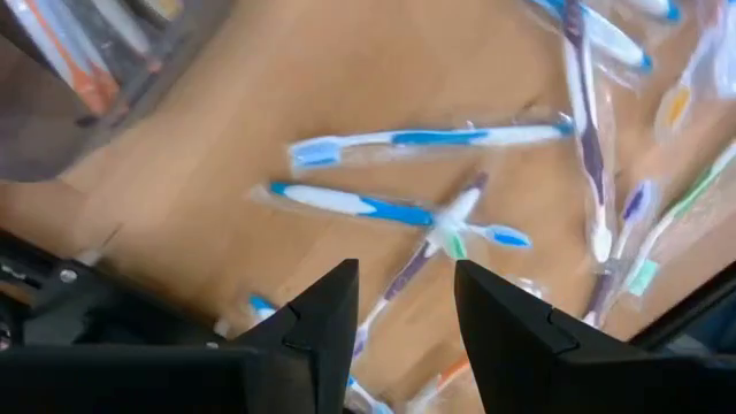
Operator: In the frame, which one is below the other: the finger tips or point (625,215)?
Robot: The finger tips appear below point (625,215) in the frame.
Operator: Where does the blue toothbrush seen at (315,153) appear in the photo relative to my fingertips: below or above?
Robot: The blue toothbrush seen at (315,153) appears above the fingertips in the photo.
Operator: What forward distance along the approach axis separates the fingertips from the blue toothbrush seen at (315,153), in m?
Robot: 0.134 m or so.
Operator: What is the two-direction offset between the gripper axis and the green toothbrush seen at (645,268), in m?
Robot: It's 0.201 m right and 0.083 m down.
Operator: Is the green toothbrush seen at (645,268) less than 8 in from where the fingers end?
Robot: No.
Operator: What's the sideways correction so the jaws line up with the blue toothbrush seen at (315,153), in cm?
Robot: Close to 4.5 cm left.
